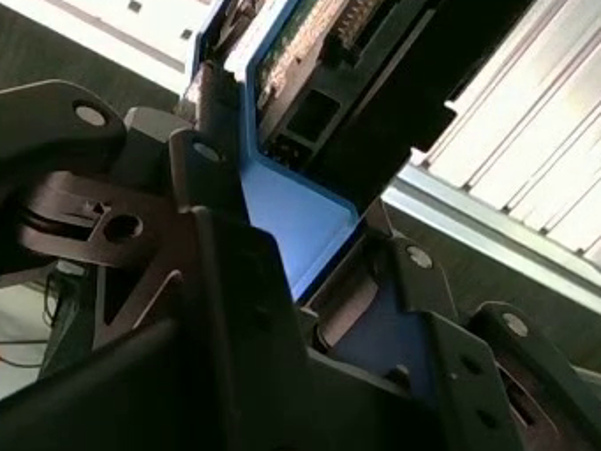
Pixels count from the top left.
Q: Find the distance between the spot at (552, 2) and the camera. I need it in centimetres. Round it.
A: It's 46 centimetres away.
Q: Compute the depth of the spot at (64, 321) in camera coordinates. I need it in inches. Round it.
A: 49 inches, roughly.
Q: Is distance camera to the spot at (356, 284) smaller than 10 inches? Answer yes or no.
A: Yes.
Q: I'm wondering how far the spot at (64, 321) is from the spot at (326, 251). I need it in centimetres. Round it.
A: I get 120 centimetres.
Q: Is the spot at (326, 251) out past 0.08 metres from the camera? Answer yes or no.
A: Yes.
